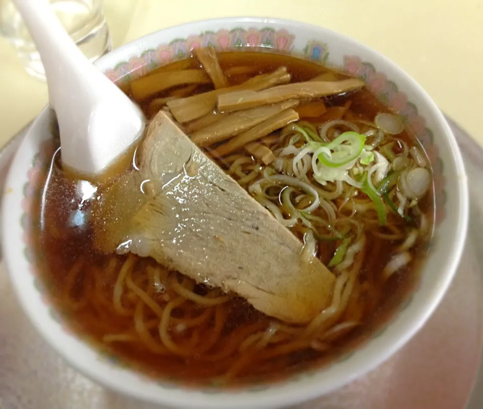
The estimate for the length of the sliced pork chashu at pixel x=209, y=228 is 11.0 cm.
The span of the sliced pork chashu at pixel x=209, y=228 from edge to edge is 4.9 cm.
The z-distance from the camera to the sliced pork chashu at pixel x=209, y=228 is 30.2 cm.
